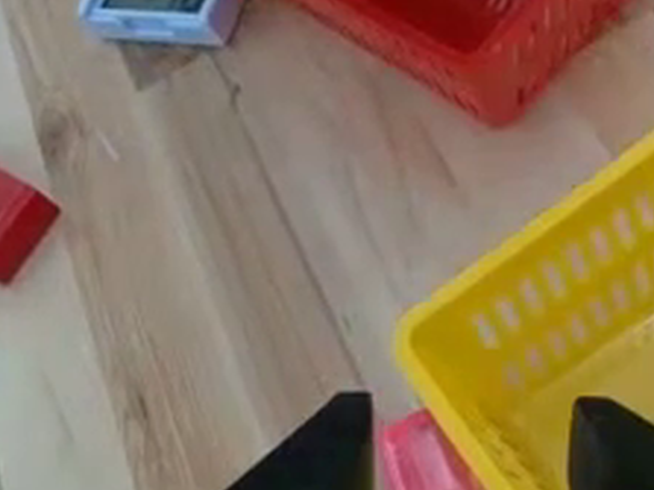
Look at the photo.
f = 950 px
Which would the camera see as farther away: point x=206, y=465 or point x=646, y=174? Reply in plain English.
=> The more distant is point x=206, y=465.
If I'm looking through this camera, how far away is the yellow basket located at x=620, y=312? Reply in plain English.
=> 0.251 metres.
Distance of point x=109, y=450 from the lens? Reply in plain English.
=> 0.304 metres from the camera.
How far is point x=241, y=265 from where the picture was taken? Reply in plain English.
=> 0.317 metres.
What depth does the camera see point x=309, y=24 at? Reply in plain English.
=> Somewhere near 0.354 metres.
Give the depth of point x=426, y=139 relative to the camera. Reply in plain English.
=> Depth: 0.313 metres.
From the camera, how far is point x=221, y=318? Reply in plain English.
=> That's 0.311 metres.
